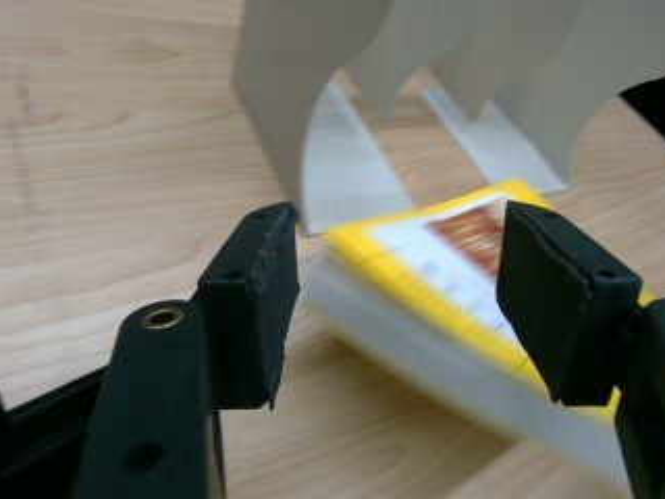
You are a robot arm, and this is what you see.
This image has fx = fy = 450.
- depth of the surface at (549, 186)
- 0.368 metres.
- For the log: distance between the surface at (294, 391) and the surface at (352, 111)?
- 0.220 metres.
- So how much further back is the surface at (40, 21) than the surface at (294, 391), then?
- 0.093 metres.
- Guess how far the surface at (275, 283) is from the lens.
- 0.083 metres.
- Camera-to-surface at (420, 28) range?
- 0.265 metres.
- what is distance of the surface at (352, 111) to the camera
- 0.341 metres.
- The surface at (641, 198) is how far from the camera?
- 0.414 metres.
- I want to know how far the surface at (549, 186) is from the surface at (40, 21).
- 0.382 metres.
